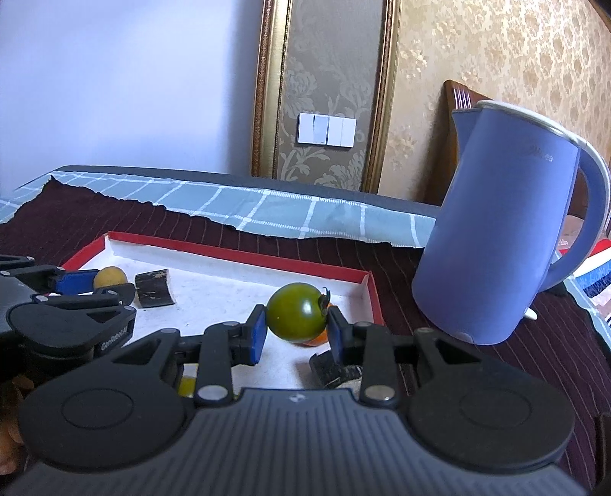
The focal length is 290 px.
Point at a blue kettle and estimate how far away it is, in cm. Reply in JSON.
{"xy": [504, 237], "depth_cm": 20.1}
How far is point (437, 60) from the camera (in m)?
0.751
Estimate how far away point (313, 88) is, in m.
0.732
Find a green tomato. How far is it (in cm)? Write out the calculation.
Location: (296, 312)
Edge pixels: (292, 344), (301, 282)
Apparent span = √((301 − 292)² + (344 − 282)²) = 63 px
True span ≈ 3.0 cm
Distance from the camera = focal length × true span ÷ apparent span = 290 × 3.0 ÷ 63 = 13.8 cm
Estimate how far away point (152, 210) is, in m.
0.427
